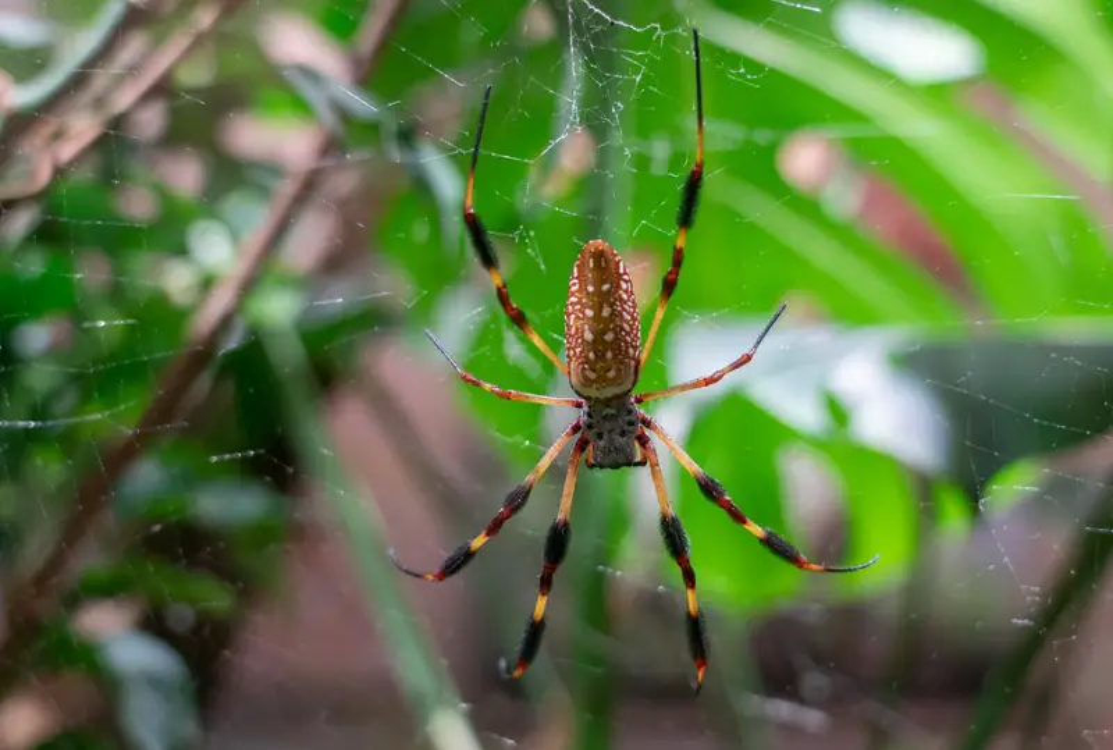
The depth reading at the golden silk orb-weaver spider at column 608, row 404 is 22 cm.
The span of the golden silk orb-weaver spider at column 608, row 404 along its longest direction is 10 cm.
